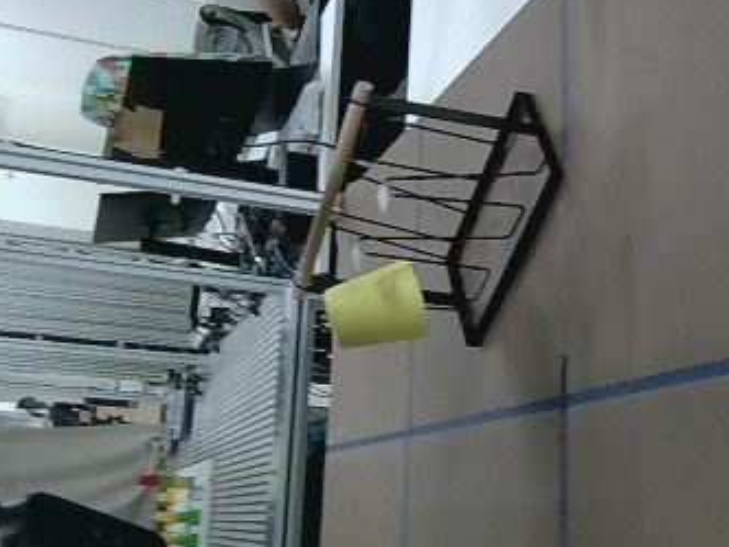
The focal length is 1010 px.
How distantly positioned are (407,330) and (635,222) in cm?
27.5

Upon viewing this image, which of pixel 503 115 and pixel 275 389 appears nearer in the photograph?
pixel 503 115

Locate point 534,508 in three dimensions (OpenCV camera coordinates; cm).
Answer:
(14.3, 19.8, 84.5)

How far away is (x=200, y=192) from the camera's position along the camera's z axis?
5.211ft

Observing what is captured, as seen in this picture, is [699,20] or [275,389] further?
[275,389]

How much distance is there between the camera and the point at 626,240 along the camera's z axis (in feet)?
2.444

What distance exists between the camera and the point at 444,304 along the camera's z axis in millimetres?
1055

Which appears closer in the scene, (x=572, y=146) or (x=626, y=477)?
(x=626, y=477)

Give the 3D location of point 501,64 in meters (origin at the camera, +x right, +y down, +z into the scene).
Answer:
(0.141, -0.215, 1.035)

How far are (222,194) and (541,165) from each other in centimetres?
78.4

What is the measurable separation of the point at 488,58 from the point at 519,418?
40.1 centimetres

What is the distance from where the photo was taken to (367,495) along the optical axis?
1321 millimetres

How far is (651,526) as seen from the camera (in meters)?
0.669

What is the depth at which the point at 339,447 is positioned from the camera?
4.921ft

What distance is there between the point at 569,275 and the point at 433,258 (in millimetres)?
367

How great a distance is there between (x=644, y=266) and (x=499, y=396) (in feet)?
0.883

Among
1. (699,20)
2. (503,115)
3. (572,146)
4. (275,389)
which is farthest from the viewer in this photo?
(275,389)

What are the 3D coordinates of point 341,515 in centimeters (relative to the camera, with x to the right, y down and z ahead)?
(-3.1, 33.9, 144.0)

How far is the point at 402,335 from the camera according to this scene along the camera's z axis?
3.101ft

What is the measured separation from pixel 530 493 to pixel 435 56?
906 millimetres

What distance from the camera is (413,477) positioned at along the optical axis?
3.788ft

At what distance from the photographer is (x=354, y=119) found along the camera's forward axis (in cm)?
87.4

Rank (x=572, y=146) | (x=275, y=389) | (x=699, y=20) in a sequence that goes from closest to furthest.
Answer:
(x=699, y=20)
(x=572, y=146)
(x=275, y=389)
